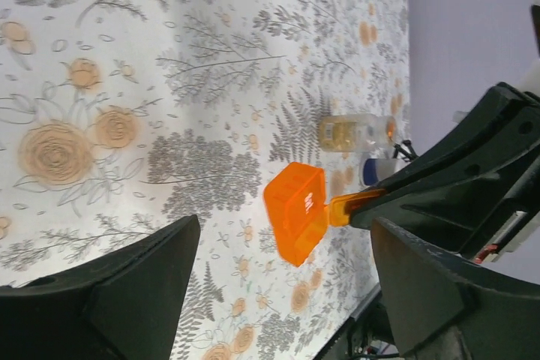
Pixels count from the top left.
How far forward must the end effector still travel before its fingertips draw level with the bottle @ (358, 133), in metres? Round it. 0.23 metres
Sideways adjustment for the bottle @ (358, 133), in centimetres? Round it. 9 centimetres right
